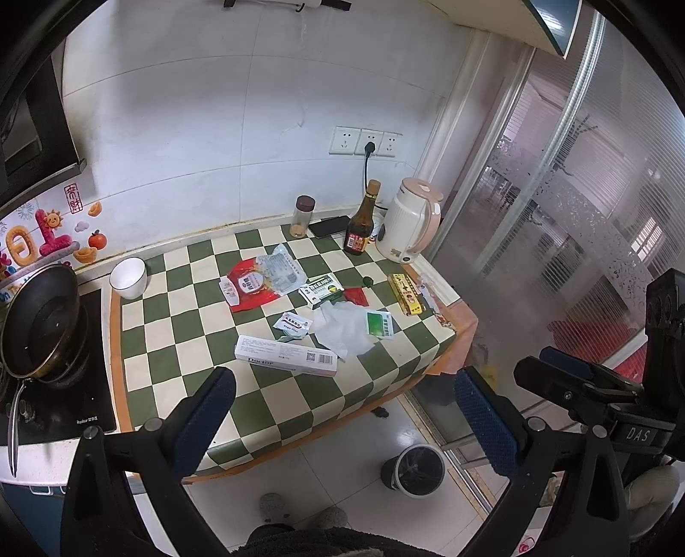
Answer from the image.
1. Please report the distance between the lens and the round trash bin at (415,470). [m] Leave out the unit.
0.982
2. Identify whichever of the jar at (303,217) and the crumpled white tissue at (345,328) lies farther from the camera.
jar
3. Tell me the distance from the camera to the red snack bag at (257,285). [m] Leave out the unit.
0.630
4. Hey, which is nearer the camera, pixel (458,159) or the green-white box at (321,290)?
green-white box at (321,290)
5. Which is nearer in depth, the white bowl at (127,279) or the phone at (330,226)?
white bowl
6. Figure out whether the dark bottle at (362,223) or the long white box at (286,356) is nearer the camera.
long white box
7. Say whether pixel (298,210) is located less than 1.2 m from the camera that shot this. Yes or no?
yes
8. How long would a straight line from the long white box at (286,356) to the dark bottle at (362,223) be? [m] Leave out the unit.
0.422
